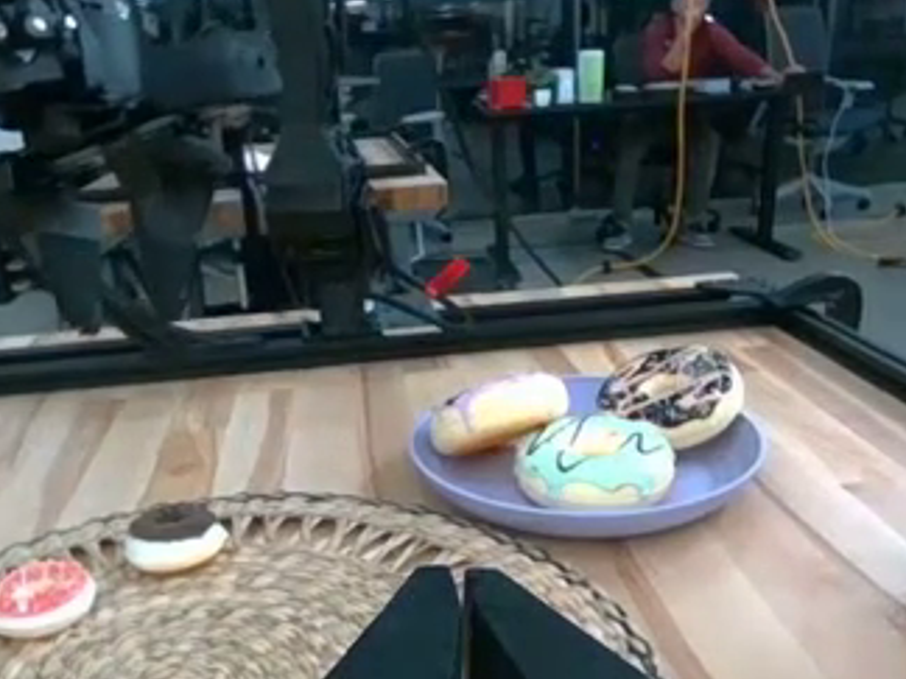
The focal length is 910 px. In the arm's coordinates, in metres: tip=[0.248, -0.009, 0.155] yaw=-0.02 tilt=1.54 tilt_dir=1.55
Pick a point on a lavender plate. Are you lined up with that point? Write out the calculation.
Lavender plate: at (725, 479)
Spot straight below the gripper: below the image
Error right in the image ≈ 0.151 m
Error up in the image ≈ 0.347 m
Image right, in the arm's axes = (cos(yaw), sin(yaw)) = (cos(-0.02), sin(-0.02)) = (1.000, -0.020)
Image up, in the arm's axes = (-sin(yaw), cos(yaw)) = (0.020, 1.000)
Move = error right × image right + error up × image up = 0.151 × (1.000, -0.020) + 0.347 × (0.020, 1.000) = (0.158, 0.344) m
Target = tip + move = (0.248, -0.009) + (0.158, 0.344) = (0.406, 0.335) m
Distance to move = √(0.158² + 0.344²) = 0.379 m
Lined up (within 0.02 m)? 0.379 ≥ 0.02, so no
